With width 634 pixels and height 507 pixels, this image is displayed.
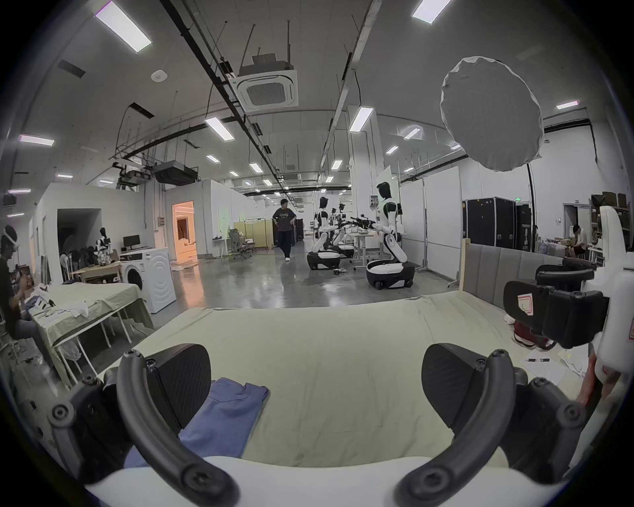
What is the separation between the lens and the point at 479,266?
0.93 meters

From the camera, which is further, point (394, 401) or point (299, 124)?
point (299, 124)

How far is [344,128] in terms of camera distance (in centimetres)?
589.5

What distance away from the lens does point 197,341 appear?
725mm

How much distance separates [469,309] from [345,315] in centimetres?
74.4

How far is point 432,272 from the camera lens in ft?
10.09

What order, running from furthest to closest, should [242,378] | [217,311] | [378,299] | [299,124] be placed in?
[299,124], [378,299], [217,311], [242,378]

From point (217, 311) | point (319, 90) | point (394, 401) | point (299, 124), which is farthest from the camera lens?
point (299, 124)

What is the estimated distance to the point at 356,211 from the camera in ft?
19.25

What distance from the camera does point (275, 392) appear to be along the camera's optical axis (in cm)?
47.0

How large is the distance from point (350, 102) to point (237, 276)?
20.435 feet

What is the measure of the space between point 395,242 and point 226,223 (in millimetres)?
6696

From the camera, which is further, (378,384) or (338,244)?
(338,244)

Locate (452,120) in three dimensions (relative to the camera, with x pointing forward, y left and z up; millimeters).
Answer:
(938, -1031, 1024)

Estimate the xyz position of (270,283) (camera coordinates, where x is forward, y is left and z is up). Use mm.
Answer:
(3319, 852, -537)

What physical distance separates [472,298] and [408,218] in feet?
10.41

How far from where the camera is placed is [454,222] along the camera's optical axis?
91.80 inches

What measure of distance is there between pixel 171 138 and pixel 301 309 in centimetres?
535.6

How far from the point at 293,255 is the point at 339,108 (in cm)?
472.1

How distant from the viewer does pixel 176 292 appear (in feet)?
9.10

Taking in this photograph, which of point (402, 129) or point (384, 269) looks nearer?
point (384, 269)

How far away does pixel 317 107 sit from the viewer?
16.683 ft

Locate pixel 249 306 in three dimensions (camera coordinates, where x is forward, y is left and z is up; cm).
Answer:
(232.3, 90.5, -68.9)
